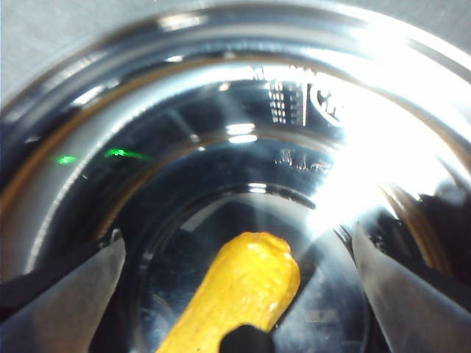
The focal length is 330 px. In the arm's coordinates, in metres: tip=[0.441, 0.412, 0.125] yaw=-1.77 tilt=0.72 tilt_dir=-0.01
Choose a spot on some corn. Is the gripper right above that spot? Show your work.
Corn: pixel (243, 290)
Going straight down, the gripper lands at: (244, 243)
Error right in the image ≈ -0.001 m
Error up in the image ≈ -0.020 m
Image right, in the arm's axes = (cos(yaw), sin(yaw)) = (cos(-1.77), sin(-1.77)) = (-0.198, -0.980)
Image up, in the arm's axes = (-sin(yaw), cos(yaw)) = (0.980, -0.198)
Move = error right * image right + error up * image up = -0.001 * (-0.198, -0.980) + (-0.020) * (0.980, -0.198) = (-0.019, 0.005) m
New position = tip + move = (0.441, 0.412) + (-0.019, 0.005) = (0.422, 0.417) m
Length of the move = sqrt((-0.019)^2 + 0.005^2) = 0.01965 m
Lined up (within 0.02 m)? 0.01965 < 0.02, so yes
